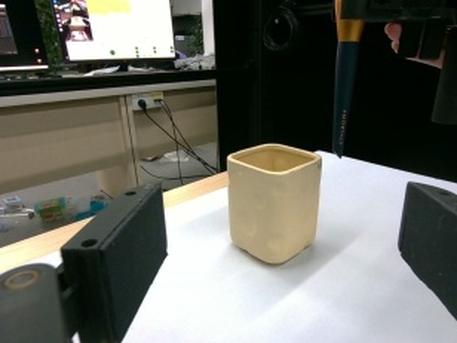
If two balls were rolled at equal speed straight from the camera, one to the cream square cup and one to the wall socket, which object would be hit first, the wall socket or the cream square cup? The cream square cup
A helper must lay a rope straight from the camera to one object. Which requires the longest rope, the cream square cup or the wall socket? The wall socket
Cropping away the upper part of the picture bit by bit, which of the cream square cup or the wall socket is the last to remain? The cream square cup
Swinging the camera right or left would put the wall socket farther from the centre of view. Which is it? Right
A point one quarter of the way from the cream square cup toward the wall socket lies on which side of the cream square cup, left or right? Left
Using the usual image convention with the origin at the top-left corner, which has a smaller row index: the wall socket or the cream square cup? The wall socket
